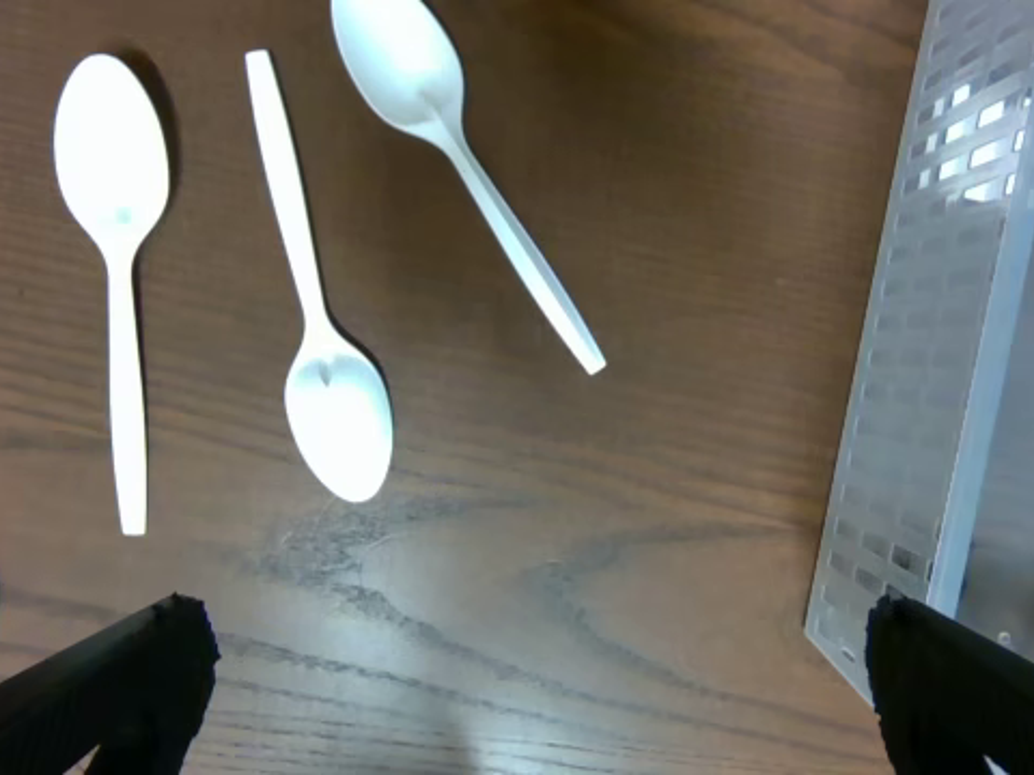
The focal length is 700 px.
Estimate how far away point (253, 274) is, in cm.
25.7
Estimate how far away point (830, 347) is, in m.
0.28
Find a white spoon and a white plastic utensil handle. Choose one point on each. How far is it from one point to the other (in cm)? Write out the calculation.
White spoon: pixel (334, 388), depth: about 26.1 cm
White plastic utensil handle: pixel (123, 341), depth: about 25.3 cm
Offset in the image plane: about 7.7 cm
Depth offset = 26.1 - 25.3 = 0.8 cm
Distance = sqrt(offset in the image plane^2 + depth offset^2) = sqrt(7.7^2 + 0.8^2) = 7.7 cm
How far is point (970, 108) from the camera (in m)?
0.24
